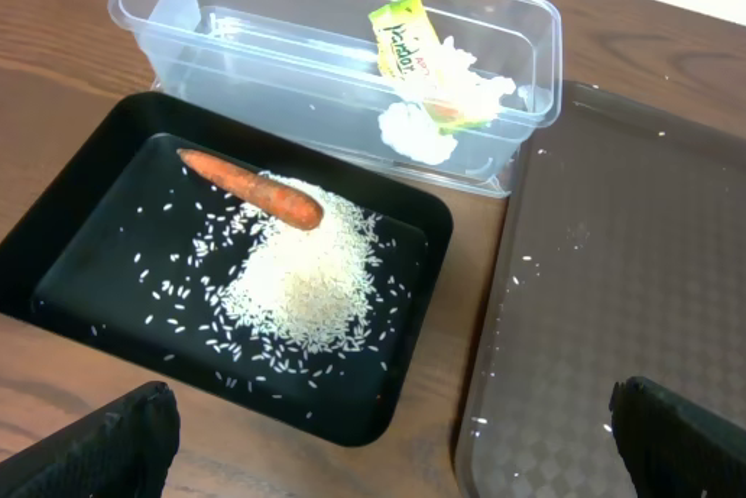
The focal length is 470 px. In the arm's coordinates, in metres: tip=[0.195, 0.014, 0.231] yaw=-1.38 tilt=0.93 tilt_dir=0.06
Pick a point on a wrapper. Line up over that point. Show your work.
Wrapper: pixel (411, 42)
Going straight down, the gripper lands at: (329, 451)
Gap right in the image ≈ 0.045 m
Gap up in the image ≈ 0.313 m
Image right, in the arm's axes = (cos(yaw), sin(yaw)) = (cos(-1.38), sin(-1.38)) = (0.190, -0.982)
Image up, in the arm's axes = (-sin(yaw), cos(yaw)) = (0.982, 0.190)
Move = gap right × image right + gap up × image up = 0.045 × (0.190, -0.982) + 0.313 × (0.982, 0.190) = (0.316, 0.015) m
Goal = tip + move = (0.195, 0.014) + (0.316, 0.015) = (0.511, 0.029) m
Length of the move = √(0.316² + 0.015²) = 0.316 m
Lined up already (within 0.02 m)? 0.316 ≥ 0.02, so no
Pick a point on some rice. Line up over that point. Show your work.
Rice: pixel (304, 272)
Going straight down, the gripper lands at: (329, 451)
Gap right in the image ≈ -0.027 m
Gap up in the image ≈ 0.123 m
Image right, in the arm's axes = (cos(yaw), sin(yaw)) = (cos(-1.38), sin(-1.38)) = (0.190, -0.982)
Image up, in the arm's axes = (-sin(yaw), cos(yaw)) = (0.982, 0.190)
Move = gap right × image right + gap up × image up = -0.027 × (0.190, -0.982) + 0.123 × (0.982, 0.190) = (0.116, 0.050) m
Goal = tip + move = (0.195, 0.014) + (0.116, 0.050) = (0.311, 0.064) m
Length of the move = √(0.116² + 0.050²) = 0.126 m
Lined up already (within 0.02 m)? 0.126 ≥ 0.02, so no
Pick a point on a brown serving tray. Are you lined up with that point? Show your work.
Brown serving tray: pixel (649, 238)
Going straight down, the gripper lands at: (329, 451)
Gap right in the image ≈ 0.272 m
Gap up in the image ≈ 0.177 m
Image right, in the arm's axes = (cos(yaw), sin(yaw)) = (cos(-1.38), sin(-1.38)) = (0.190, -0.982)
Image up, in the arm's axes = (-sin(yaw), cos(yaw)) = (0.982, 0.190)
Move = gap right × image right + gap up × image up = 0.272 × (0.190, -0.982) + 0.177 × (0.982, 0.190) = (0.225, -0.233) m
Goal = tip + move = (0.195, 0.014) + (0.225, -0.233) = (0.420, -0.219) m
Length of the move = √(0.225² + (-0.233)²) = 0.324 m
Lined up (within 0.02 m)? 0.324 ≥ 0.02, so no
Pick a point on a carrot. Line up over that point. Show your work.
Carrot: pixel (252, 188)
Going straight down, the gripper lands at: (329, 451)
Gap right in the image ≈ -0.071 m
Gap up in the image ≈ 0.181 m
Image right, in the arm's axes = (cos(yaw), sin(yaw)) = (cos(-1.38), sin(-1.38)) = (0.190, -0.982)
Image up, in the arm's axes = (-sin(yaw), cos(yaw)) = (0.982, 0.190)
Move = gap right × image right + gap up × image up = -0.071 × (0.190, -0.982) + 0.181 × (0.982, 0.190) = (0.164, 0.104) m
Goal = tip + move = (0.195, 0.014) + (0.164, 0.104) = (0.359, 0.118) m
Length of the move = √(0.164² + 0.104²) = 0.194 m
Lined up already (within 0.02 m)? 0.194 ≥ 0.02, so no
